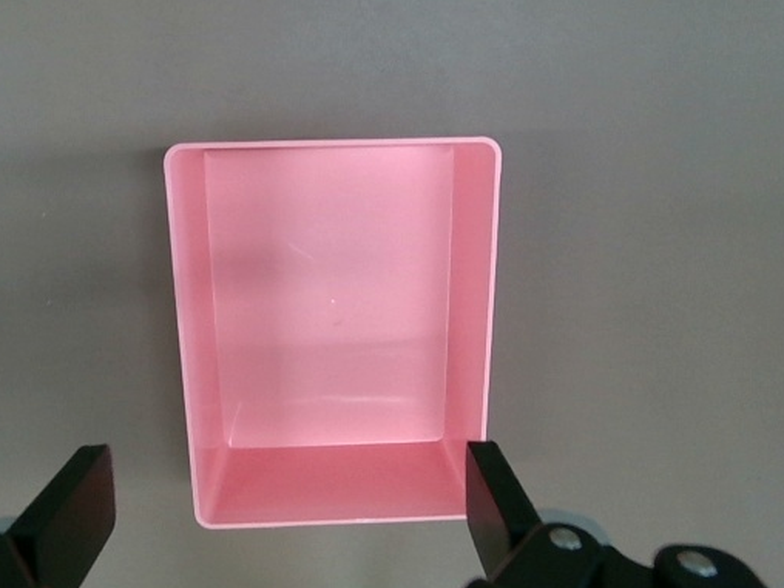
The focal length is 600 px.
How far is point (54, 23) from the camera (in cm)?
49.0
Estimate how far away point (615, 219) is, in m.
0.545
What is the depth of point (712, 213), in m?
0.546
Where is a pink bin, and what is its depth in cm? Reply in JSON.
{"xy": [334, 260], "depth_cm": 54.6}
